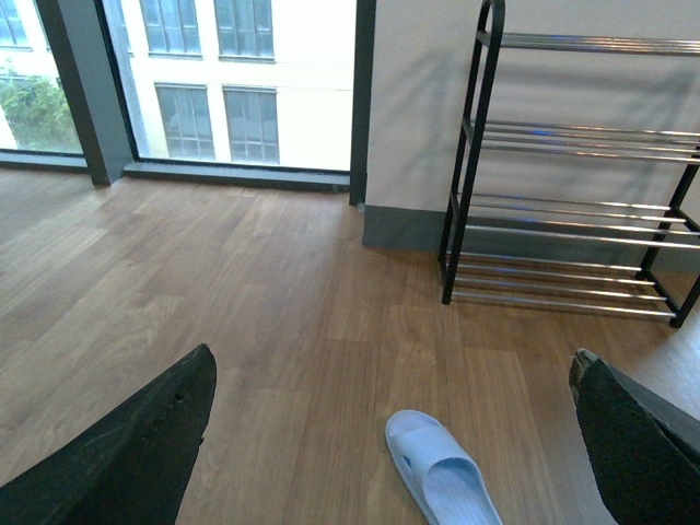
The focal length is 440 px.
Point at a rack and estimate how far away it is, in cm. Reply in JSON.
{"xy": [576, 284], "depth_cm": 97.0}
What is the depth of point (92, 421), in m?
0.674
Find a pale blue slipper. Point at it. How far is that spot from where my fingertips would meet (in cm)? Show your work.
Where the fingertips would meet: at (387, 360), depth ~ 10.2 cm
Pale blue slipper: at (443, 480), depth ~ 55.4 cm
Ahead = object depth - fingertip depth = 55.4 - 10.2 = 45.2 cm
Right of the fingertips ~ 11.2 cm
Down from the fingertips ~ 25.0 cm
Distance = sqrt(ahead**2 + right**2 + down**2) = sqrt(45.2**2 + 11.2**2 + 25.0**2) = 52.9 cm
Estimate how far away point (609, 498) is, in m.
0.086
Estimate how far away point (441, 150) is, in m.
0.949
